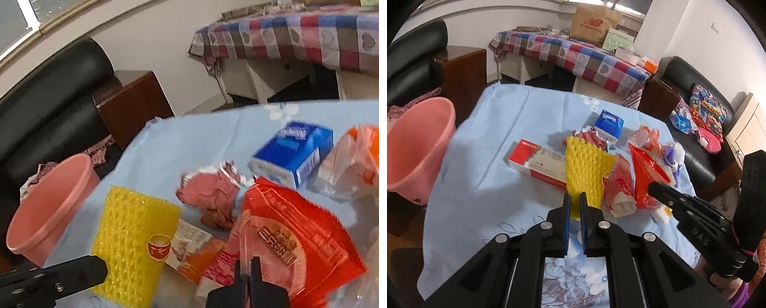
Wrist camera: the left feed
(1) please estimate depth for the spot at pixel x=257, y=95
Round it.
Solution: About 132 cm.
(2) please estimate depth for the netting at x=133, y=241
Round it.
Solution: About 16 cm.
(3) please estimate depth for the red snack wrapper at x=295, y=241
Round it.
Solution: About 12 cm.
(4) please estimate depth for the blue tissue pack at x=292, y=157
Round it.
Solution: About 22 cm.
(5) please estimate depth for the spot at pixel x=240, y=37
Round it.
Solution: About 111 cm.
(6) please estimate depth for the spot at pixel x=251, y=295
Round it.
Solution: About 8 cm.
